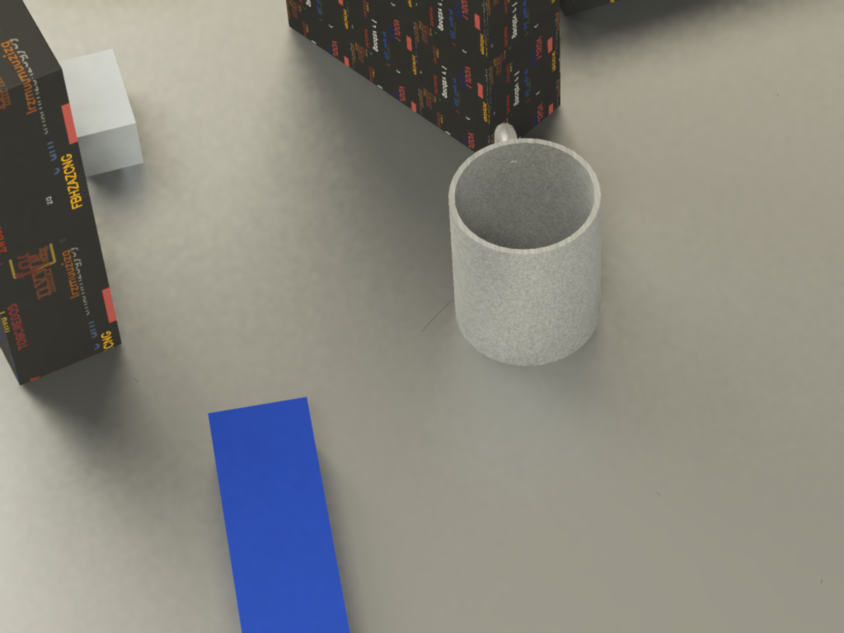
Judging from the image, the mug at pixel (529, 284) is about 0.12 m long.
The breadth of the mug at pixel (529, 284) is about 0.08 m.
